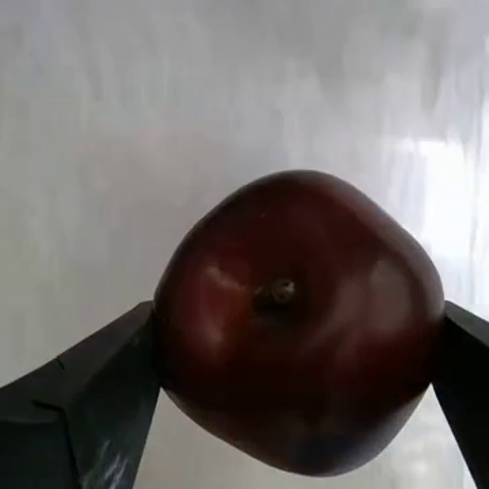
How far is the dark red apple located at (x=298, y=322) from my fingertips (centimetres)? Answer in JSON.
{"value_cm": 3.0}
